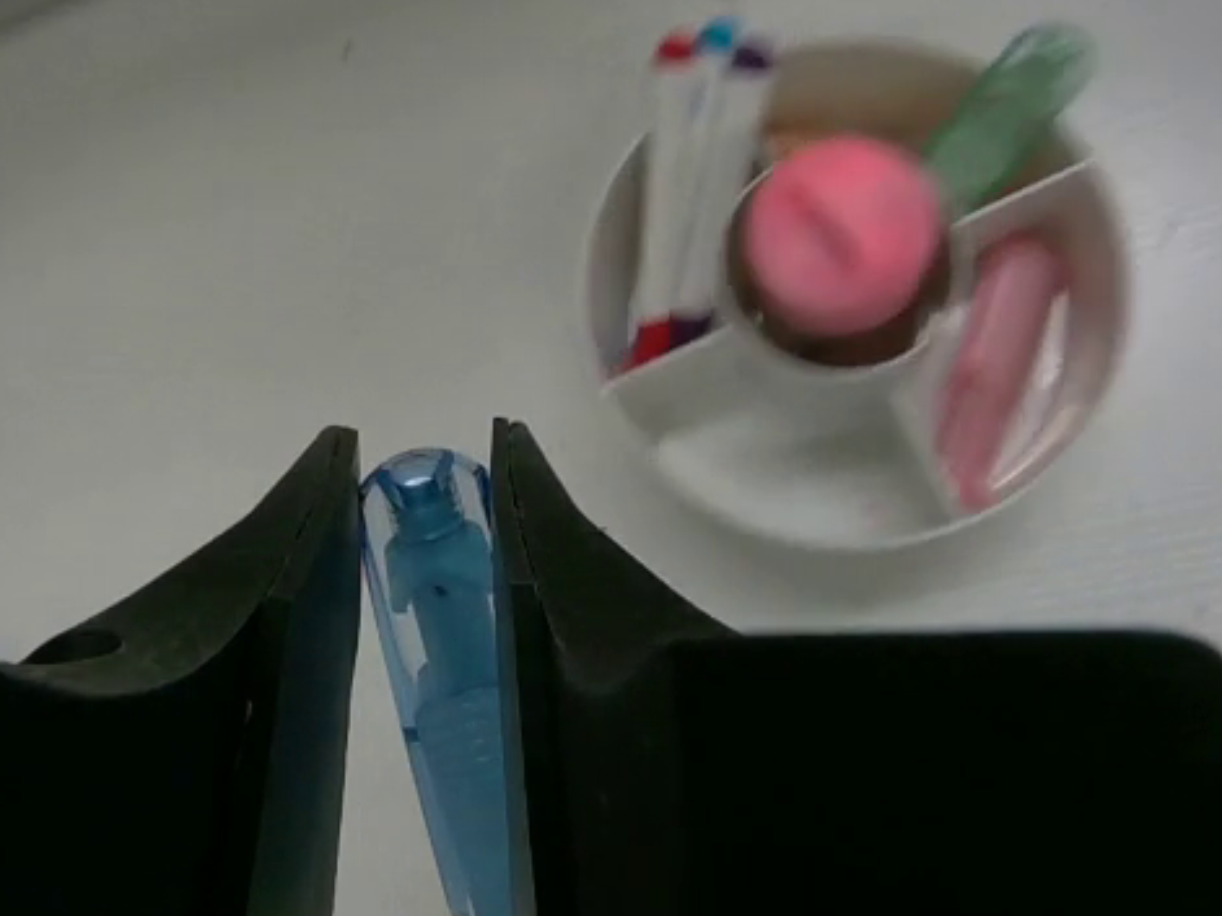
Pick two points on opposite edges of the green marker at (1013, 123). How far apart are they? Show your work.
True size ≈ 2.2 cm
Edge pixels: (972, 89), (1038, 143)
Size in pixels = sqrt((1038 - 972)^2 + (143 - 89)^2) = 85 px
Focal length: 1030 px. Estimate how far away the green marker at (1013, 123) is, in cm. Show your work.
Distance from the camera = focal length * true size / size in pixels = 1030 * 2.2 / 85 = 26.7 cm
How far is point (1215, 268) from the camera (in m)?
0.335
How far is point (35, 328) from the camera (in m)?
0.482
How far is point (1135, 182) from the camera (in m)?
0.347
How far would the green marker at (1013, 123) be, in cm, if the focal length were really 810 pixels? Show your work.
Distance from the camera = focal length * true size / size in pixels = 810 * 2.2 / 85 = 21.0 cm
